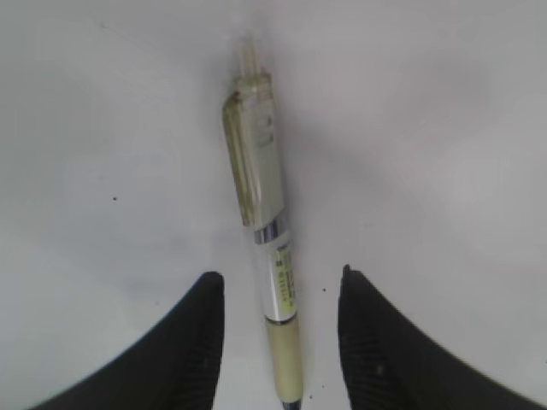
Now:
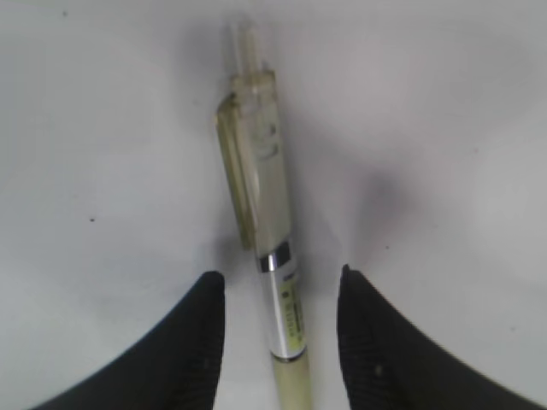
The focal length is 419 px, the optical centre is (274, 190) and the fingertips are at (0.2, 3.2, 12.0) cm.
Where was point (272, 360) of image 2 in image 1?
[266, 324]
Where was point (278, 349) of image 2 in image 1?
[271, 313]
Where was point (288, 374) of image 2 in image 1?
[280, 336]
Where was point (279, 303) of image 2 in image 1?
[273, 270]
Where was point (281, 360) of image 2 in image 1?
[274, 322]
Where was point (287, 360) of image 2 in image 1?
[280, 322]
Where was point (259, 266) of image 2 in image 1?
[256, 237]
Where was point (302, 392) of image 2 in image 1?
[293, 353]
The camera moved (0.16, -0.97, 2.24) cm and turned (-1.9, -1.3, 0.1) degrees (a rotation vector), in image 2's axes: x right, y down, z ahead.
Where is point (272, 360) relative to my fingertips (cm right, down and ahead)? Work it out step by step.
In image 1: (266, 324)
Lens distortion: small
Without the rotation = (266, 324) rotated by (1.9, 1.3, -0.1) degrees = (276, 309)
Shift in y = 309 - 360 = -51 px
Pixels from centre = 309 - 190 = 119 px
Depth = (focal length * move down - pixels from centre * move ahead) / shift = (419 * (-0.97) - 119 * 2.24) / (-51) = (-406.43 - 266.56) / (-51) = -672.99 / (-51) = 13.2 cm
Right of the camera = (x - centre x) * depth / focal length = (272 - 274) * 13.2 / 419 = -0.1 cm
Down from the camera = (y - centre y) * depth / focal length = (360 - 190) * 13.2 / 419 = 5.4 cm
From the fingertips = (right, down, depth) - fingertips = (-0.1, 5.4, 13.2) - (0.2, 3.2, 12.0) = (-0.3, 2.2, 1.2) cm
Between the fingers? no
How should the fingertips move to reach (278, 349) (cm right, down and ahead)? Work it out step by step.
In image 1: (271, 313)
Lens distortion: small
Without the rotation = (271, 313) rotated by (1.9, 1.3, -0.1) degrees = (281, 298)
Shift in y = 298 - 349 = -51 px
Pixels from centre = 298 - 190 = 108 px
Depth = (focal length * move down - pixels from centre * move ahead) / shift = (419 * (-0.97) - 108 * 2.24) / (-51) = (-406.43 - 241.92) / (-51) = -648.35 / (-51) = 12.7 cm
Right of the camera = (x - centre x) * depth / focal length = (278 - 274) * 12.7 / 419 = 0.1 cm
Down from the camera = (y - centre y) * depth / focal length = (349 - 190) * 12.7 / 419 = 4.8 cm
From the fingertips = (right, down, depth) - fingertips = (0.1, 4.8, 12.7) - (0.2, 3.2, 12.0) = (-0.1, 1.6, 0.7) cm
Between the fingers? maybe
